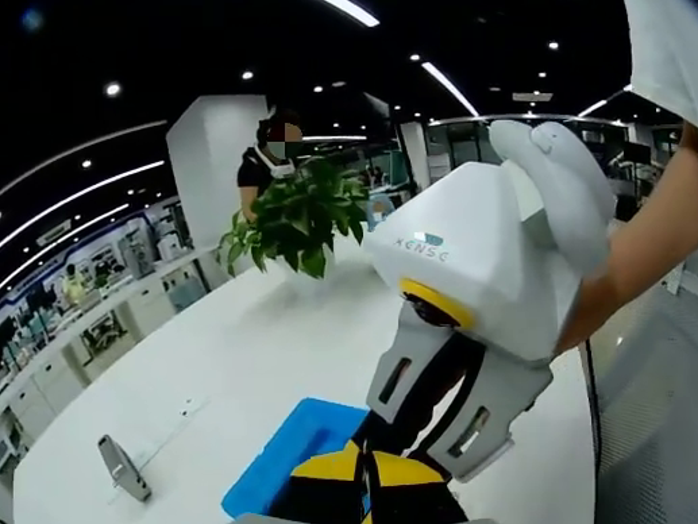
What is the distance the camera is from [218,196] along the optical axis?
274.8 centimetres

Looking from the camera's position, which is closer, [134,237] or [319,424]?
[319,424]

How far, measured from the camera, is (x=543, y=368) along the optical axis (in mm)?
89

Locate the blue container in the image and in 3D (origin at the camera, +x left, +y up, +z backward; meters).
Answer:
(289, 461), at (0.071, -0.217, -0.255)

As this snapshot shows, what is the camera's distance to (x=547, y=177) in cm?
6.2

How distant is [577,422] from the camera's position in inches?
8.05

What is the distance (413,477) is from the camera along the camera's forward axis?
72 mm

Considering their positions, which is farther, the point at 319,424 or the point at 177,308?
the point at 177,308

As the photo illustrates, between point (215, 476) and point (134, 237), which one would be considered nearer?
point (215, 476)

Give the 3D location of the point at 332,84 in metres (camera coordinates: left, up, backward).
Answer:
(0.269, 2.543, -3.472)

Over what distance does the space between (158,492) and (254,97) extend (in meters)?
3.653

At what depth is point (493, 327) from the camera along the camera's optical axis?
72 mm

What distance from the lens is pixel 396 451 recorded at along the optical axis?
12.3 centimetres

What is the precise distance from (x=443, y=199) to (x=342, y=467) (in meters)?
0.097

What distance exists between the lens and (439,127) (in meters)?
5.465

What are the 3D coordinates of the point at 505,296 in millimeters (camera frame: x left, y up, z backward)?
(-39, -7, -63)

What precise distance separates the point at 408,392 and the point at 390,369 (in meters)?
0.017

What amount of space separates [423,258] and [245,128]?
3.428 meters

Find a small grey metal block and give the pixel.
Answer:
(126, 469)

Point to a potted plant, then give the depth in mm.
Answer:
(301, 220), 586 mm
